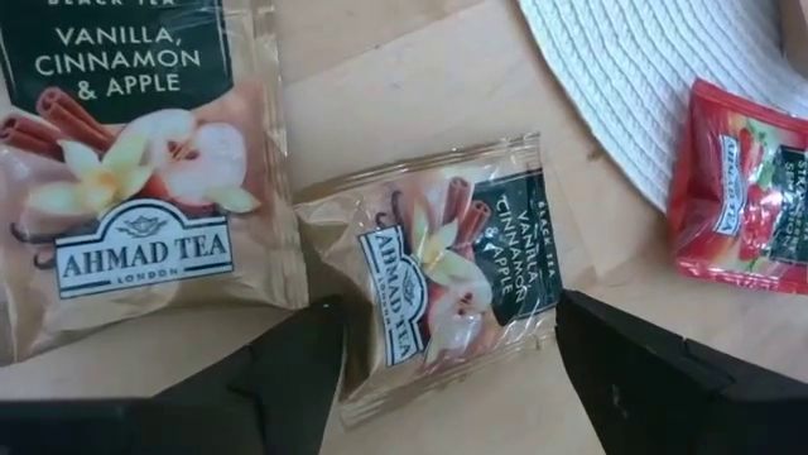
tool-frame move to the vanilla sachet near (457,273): right: 2 mm, up: 12 mm and back: 6 mm
